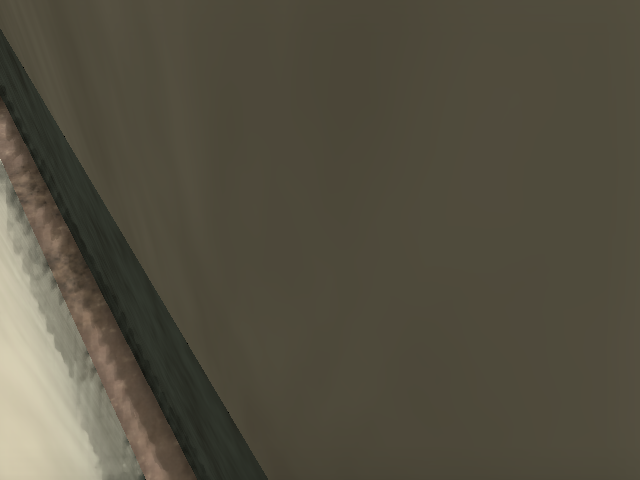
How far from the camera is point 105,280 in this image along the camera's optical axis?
0.967 m

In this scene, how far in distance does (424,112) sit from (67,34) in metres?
0.290

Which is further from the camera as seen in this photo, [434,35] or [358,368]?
[358,368]

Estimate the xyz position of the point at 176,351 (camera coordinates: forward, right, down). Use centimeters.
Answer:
(45.0, -14.6, 11.3)

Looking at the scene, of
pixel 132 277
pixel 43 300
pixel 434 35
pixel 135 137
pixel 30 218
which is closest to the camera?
pixel 434 35

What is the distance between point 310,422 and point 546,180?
0.504 feet

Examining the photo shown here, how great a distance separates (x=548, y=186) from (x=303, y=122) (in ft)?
0.189

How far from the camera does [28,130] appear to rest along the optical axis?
1.146m

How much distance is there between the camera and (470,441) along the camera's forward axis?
97mm

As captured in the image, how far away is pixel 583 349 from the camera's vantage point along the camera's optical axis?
0.065 meters

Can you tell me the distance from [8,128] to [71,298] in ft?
3.106

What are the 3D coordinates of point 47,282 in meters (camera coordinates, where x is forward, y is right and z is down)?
(0.926, -0.569, 0.089)

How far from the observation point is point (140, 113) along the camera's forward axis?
0.211 metres

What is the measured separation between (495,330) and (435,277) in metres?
0.014

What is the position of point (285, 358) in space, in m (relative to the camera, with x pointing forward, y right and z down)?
(0.178, -0.014, 0.047)

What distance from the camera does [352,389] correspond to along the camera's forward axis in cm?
13.7

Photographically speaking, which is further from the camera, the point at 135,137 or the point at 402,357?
the point at 135,137

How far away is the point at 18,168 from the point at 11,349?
1.764 meters

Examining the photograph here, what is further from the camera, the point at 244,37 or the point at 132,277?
the point at 132,277

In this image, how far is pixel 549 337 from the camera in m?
0.069

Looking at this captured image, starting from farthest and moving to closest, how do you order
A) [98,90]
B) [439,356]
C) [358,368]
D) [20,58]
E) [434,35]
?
[20,58], [98,90], [358,368], [439,356], [434,35]

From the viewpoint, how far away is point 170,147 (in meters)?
0.193

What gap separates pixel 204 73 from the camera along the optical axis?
0.135 metres
